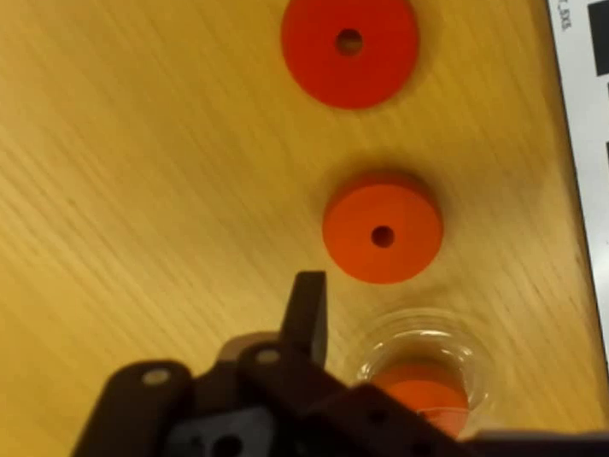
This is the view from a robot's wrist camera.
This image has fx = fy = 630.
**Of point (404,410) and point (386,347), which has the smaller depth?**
point (404,410)

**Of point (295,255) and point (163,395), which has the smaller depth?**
point (163,395)

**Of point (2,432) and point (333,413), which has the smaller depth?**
point (333,413)

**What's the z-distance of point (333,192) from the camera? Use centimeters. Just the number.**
19.4

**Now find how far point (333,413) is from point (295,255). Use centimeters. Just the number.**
11.6

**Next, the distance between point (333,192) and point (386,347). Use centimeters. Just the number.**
6.2

